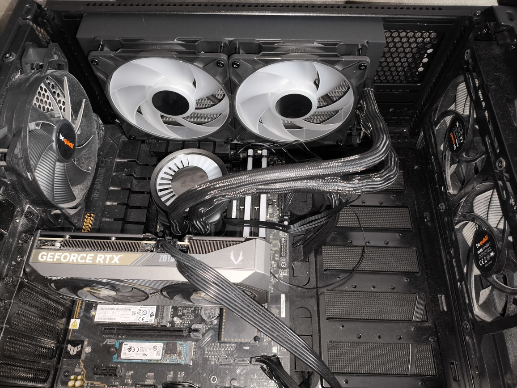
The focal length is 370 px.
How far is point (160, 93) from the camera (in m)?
0.417
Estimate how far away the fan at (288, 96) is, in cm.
42.9
